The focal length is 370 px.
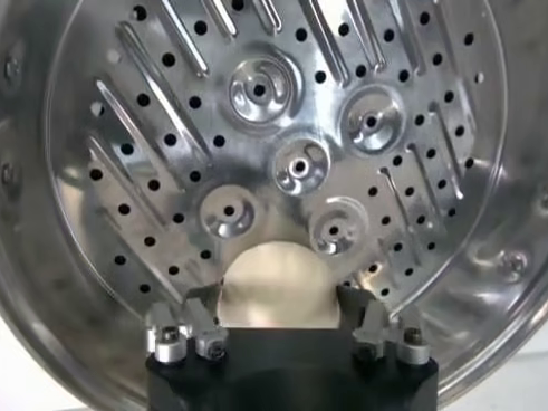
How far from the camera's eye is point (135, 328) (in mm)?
223

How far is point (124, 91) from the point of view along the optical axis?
18.9 centimetres

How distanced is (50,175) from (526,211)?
0.923 ft

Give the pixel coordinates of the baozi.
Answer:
(276, 279)

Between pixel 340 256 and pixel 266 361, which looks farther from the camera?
pixel 340 256

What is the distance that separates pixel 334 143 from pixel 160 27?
11.6cm

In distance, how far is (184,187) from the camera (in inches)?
8.43

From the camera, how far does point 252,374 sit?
13.5 centimetres

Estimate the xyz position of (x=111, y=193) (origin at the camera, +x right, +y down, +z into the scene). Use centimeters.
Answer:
(-9.4, -0.7, 20.6)

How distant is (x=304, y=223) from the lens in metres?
0.239

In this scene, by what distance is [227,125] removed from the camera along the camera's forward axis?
0.207m

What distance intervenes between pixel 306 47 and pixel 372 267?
15.7 cm

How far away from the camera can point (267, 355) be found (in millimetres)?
147

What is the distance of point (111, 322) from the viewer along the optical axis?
0.681ft

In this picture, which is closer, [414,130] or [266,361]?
[266,361]

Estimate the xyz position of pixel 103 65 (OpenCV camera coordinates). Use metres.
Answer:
(-0.087, -0.071, 0.182)

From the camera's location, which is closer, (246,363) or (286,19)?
(246,363)

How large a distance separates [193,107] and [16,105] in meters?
0.083
